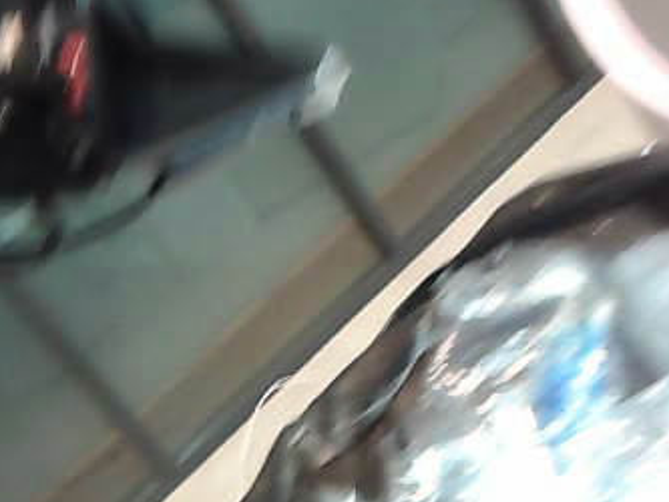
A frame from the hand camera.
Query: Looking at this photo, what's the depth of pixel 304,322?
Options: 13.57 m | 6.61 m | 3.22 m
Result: 3.22 m
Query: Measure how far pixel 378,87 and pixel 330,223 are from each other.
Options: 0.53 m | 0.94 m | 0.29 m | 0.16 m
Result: 0.53 m
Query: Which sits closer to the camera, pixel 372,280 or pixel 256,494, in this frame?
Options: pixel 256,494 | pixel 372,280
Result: pixel 256,494
